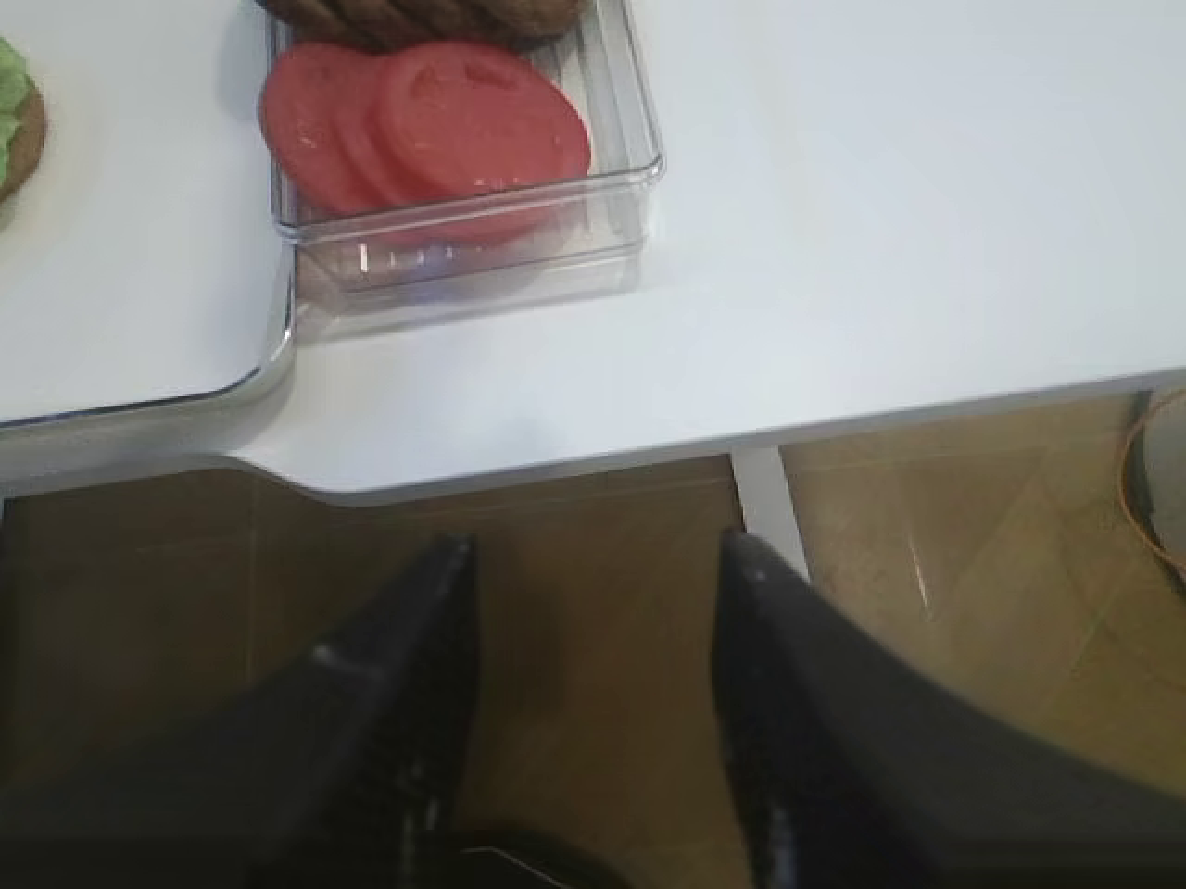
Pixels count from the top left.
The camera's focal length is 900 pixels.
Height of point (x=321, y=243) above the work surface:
42mm
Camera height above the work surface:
300mm
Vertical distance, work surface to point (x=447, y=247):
22mm
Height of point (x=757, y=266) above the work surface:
0mm
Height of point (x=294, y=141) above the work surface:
53mm
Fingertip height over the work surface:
178mm
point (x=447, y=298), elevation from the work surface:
0mm
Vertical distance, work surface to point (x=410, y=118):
49mm
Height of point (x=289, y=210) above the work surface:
48mm
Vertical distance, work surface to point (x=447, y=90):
41mm
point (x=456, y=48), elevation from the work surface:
37mm
